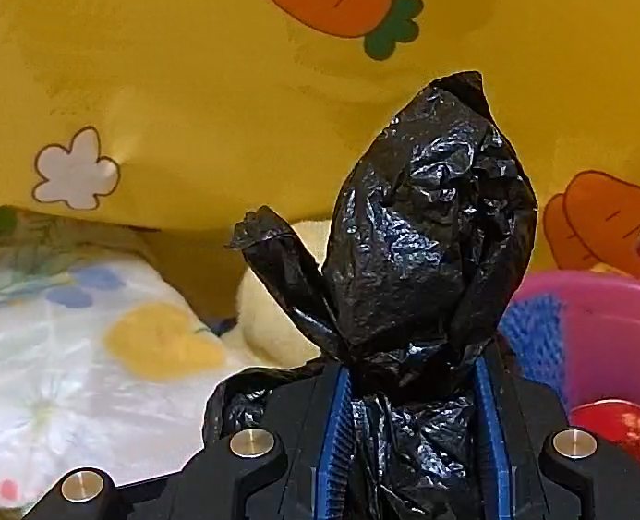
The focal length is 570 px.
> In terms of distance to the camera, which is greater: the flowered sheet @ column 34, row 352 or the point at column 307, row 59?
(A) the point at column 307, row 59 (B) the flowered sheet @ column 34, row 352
(A) the point at column 307, row 59
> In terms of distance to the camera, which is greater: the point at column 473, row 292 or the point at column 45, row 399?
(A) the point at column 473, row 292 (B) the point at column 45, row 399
(B) the point at column 45, row 399
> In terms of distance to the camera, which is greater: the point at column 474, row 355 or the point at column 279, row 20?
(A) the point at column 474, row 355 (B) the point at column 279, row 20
(B) the point at column 279, row 20
